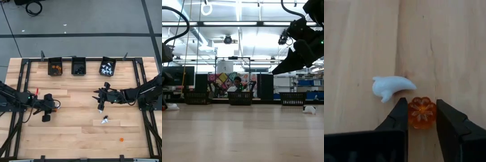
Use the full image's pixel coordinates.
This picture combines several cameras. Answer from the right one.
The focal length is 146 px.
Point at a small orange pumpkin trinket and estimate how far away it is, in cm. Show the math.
Pixel: (422, 112)
Edge pixels: (422, 97), (422, 128)
Size in pixels = 128 − 97 = 31 px
Real size ≈ 2.3 cm
Distance = focal length × real size ÷ size in pixels = 146 × 2.3 ÷ 31 = 10.8 cm
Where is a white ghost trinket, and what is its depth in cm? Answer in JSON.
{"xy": [391, 85], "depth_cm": 11.2}
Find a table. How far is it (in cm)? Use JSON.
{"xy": [474, 67], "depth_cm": 13.0}
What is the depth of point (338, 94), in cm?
11.7
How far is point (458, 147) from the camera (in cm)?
7.0
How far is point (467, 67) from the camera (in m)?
0.129
